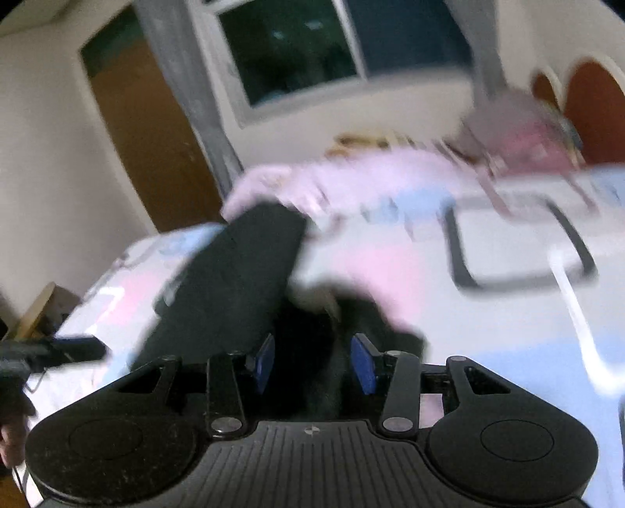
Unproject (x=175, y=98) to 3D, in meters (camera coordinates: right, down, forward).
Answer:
(-0.910, -1.111, 1.538)

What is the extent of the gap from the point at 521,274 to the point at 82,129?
2.725 meters

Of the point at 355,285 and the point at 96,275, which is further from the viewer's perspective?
the point at 96,275

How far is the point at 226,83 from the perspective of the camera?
1.573 metres

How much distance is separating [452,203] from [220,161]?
1632mm

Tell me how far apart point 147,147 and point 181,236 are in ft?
5.272

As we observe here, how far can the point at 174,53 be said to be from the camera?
50.24 inches

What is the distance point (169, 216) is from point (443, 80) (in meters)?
2.220

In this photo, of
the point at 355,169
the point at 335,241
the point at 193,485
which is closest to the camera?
the point at 193,485

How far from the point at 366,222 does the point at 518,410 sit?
514mm

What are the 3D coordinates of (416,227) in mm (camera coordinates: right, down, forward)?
(183, -71, 494)

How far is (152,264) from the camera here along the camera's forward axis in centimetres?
64.3

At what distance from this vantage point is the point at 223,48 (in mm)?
1415

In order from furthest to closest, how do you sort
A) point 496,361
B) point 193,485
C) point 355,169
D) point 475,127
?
point 475,127 > point 355,169 > point 496,361 > point 193,485

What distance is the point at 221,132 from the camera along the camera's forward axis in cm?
169.6

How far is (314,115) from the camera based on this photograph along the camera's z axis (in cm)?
164.7

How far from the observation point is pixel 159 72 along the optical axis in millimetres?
1409

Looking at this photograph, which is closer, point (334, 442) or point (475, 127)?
point (334, 442)

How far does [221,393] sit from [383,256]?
16.54 inches

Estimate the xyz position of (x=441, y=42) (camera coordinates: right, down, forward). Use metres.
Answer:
(0.765, -1.347, 1.236)

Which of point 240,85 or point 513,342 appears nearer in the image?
point 513,342

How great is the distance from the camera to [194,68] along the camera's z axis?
1.391 metres

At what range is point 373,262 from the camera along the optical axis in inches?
17.97
